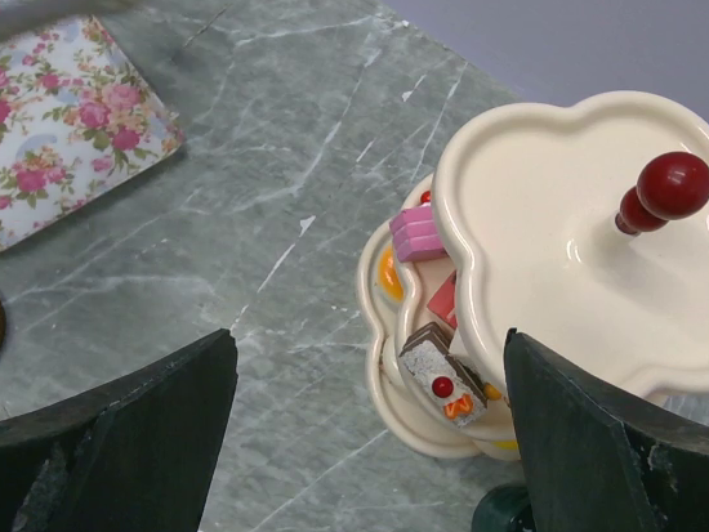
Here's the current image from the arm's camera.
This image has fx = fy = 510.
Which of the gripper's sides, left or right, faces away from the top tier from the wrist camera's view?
left

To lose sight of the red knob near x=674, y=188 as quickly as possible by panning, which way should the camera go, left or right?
left

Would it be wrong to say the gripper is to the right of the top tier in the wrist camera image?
yes

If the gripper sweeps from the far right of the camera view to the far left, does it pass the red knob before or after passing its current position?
before

